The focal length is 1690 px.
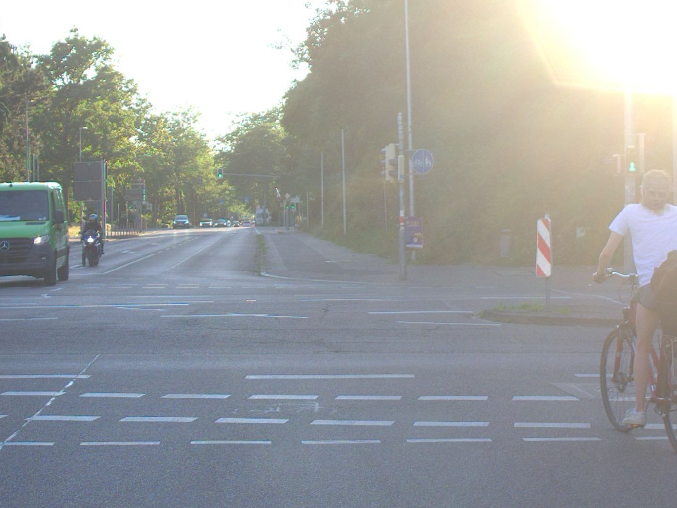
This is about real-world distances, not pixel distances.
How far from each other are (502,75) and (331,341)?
103 ft

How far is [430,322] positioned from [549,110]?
2142 centimetres

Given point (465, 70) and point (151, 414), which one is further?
point (465, 70)

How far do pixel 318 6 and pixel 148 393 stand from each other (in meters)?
41.9

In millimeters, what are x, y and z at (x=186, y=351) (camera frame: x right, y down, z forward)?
(-1678, 1066, 18713)

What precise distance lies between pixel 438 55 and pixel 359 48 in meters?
2.53

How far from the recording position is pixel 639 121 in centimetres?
4351

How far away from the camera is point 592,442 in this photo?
441 inches

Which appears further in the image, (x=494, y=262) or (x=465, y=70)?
(x=465, y=70)

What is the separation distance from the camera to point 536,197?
44808 mm

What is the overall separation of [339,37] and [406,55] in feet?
7.21

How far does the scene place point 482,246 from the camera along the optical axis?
45.5 m

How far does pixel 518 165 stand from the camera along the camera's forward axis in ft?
147

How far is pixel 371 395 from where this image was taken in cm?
1416

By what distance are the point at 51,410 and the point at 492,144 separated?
32.8 m

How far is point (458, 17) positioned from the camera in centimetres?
5148

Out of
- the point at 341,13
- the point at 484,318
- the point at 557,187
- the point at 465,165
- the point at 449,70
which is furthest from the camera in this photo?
the point at 341,13

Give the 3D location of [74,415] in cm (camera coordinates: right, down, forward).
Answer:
(-199, 121, 1277)

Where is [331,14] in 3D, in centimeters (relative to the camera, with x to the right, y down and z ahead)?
(-24, -778, 5516)

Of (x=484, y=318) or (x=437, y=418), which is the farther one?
(x=484, y=318)

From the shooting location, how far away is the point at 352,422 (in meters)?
12.3

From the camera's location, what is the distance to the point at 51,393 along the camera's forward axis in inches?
560

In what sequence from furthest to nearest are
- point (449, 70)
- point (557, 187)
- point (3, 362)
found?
point (449, 70), point (557, 187), point (3, 362)
